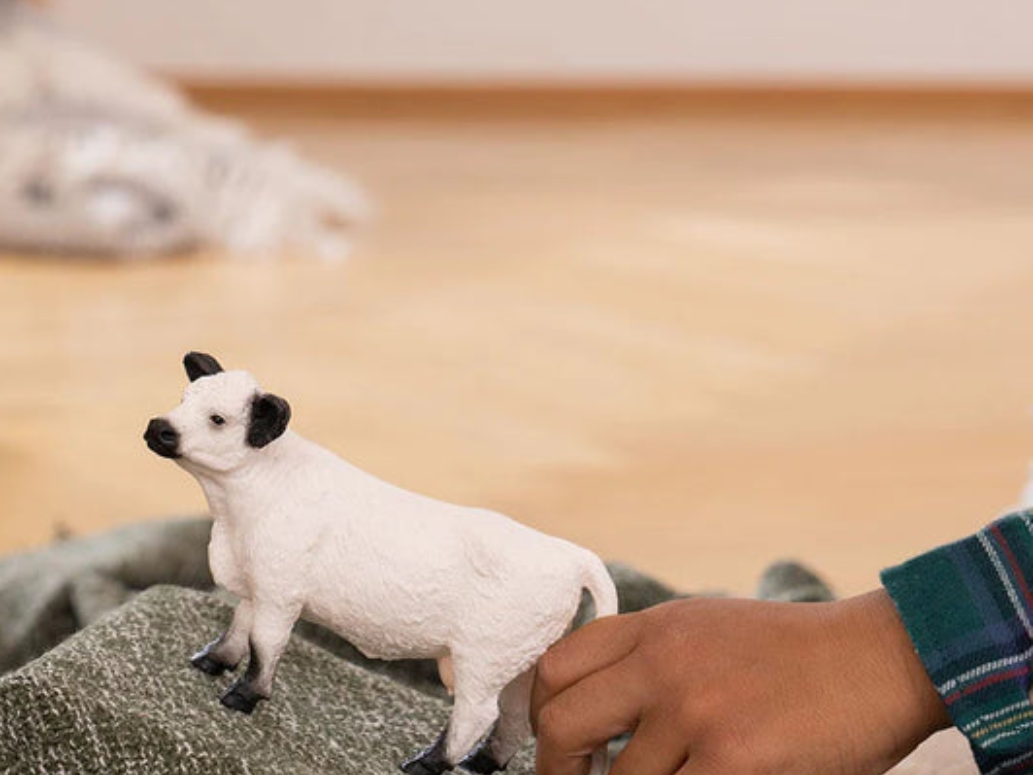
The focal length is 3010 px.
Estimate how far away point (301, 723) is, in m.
0.66
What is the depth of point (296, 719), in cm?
66.1
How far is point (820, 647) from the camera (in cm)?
64.3
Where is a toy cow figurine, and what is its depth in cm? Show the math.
Pixel: (369, 568)
Endpoints: (148, 428), (602, 754)
Span in pixels = √((602 - 148)² + (754 - 428)²) = 559 px
Physical span ≈ 11.8 cm
Depth = focal length × physical span / span in pixels = 3010 × 11.8 / 559 = 63.5 cm
